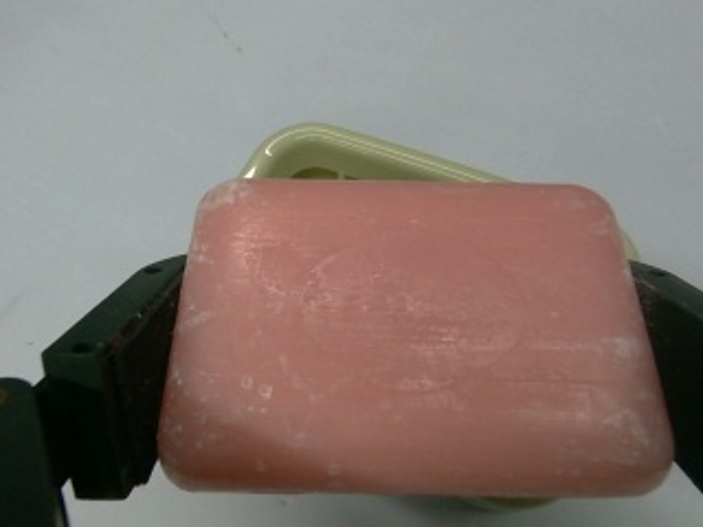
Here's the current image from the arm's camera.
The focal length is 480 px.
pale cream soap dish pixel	(x=365, y=157)
